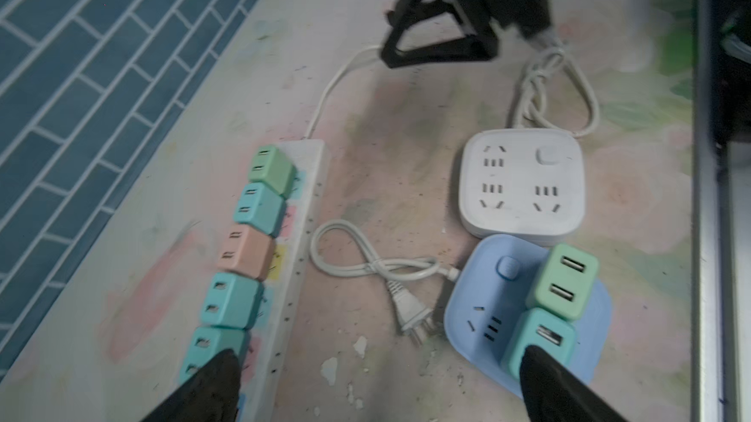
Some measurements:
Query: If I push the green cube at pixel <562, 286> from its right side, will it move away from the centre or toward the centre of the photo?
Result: toward the centre
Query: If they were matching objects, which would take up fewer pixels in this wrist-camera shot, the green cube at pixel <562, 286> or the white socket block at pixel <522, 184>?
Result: the white socket block
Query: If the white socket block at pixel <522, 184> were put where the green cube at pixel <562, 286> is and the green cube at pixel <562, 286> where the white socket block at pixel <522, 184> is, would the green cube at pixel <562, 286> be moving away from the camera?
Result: yes
